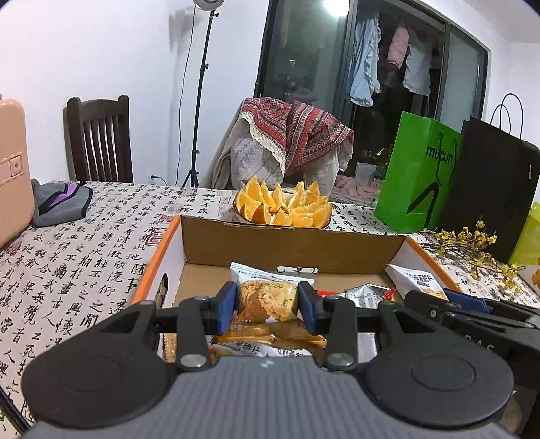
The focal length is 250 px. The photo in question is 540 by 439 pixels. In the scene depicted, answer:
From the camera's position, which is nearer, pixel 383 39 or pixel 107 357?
pixel 107 357

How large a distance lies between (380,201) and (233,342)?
0.552 metres

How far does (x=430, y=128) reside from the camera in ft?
1.360

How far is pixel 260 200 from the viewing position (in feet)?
1.595

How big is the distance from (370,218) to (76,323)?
60.2 centimetres

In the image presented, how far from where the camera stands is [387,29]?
6.084ft

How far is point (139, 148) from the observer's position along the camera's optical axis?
46.97 inches

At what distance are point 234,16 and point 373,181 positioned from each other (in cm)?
276.0

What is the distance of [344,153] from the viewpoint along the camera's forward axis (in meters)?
1.166

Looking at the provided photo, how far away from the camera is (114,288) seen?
0.837 ft

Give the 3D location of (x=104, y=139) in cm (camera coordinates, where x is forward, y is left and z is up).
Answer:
(75.9, 60.6, 31.8)

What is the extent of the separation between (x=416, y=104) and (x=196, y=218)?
330.7 cm

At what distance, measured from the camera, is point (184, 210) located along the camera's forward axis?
1.550 ft

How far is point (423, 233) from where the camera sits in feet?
1.764

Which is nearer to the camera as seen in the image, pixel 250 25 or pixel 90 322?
pixel 90 322

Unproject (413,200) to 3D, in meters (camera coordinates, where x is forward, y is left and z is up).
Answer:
(0.491, -0.323, 0.055)

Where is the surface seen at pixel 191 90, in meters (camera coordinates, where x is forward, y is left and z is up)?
(1.402, 0.487, 0.860)

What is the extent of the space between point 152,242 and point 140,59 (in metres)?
1.107

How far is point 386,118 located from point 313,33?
153.7 cm

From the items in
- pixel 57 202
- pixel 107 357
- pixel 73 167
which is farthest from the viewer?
pixel 73 167

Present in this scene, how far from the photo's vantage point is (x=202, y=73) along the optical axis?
1.325 metres

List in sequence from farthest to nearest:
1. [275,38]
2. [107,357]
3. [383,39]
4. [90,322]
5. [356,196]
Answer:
[356,196] → [383,39] → [275,38] → [90,322] → [107,357]

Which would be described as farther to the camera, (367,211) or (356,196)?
(356,196)
